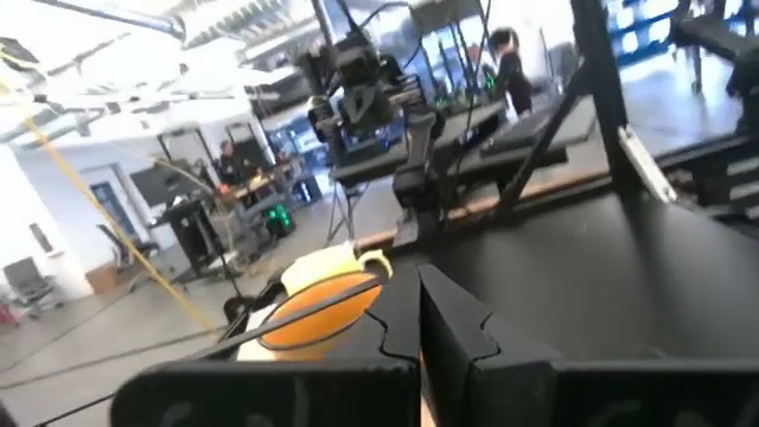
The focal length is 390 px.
How far is the yellow mug near (330, 261) in front of your fingers, counting only the direction they point?
~0.298 m

Side offset from my fingertips to the yellow mug near (330, 261)?
Left: 0.071 m

